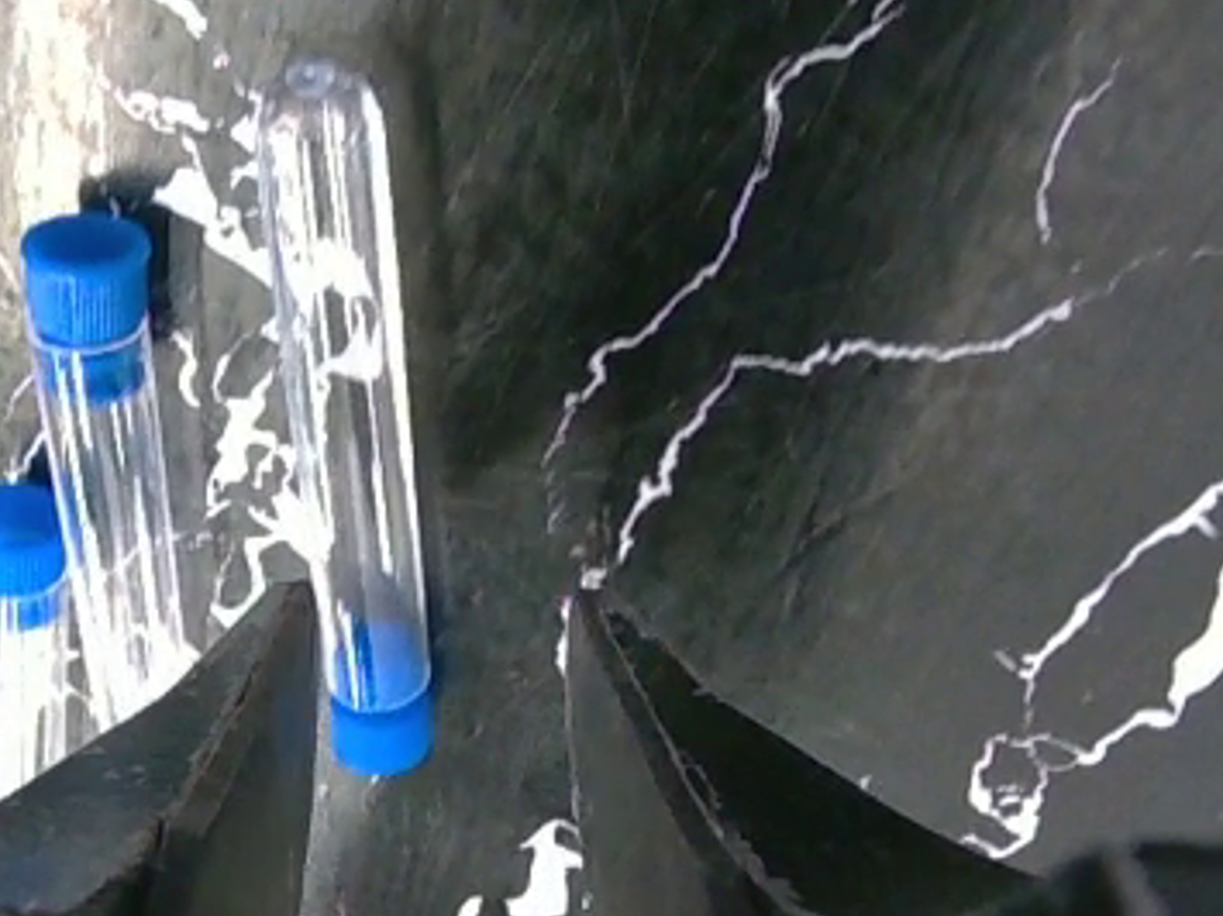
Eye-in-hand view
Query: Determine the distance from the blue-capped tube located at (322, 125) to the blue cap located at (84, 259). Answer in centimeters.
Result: Just about 2.8cm.
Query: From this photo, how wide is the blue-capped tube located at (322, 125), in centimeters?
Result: That'd be about 1.4cm.
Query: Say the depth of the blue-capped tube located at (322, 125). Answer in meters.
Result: I'd estimate 0.134m.
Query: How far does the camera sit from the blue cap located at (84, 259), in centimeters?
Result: Maybe 13.7cm.
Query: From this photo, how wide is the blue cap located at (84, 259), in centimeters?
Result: 1.2cm wide.
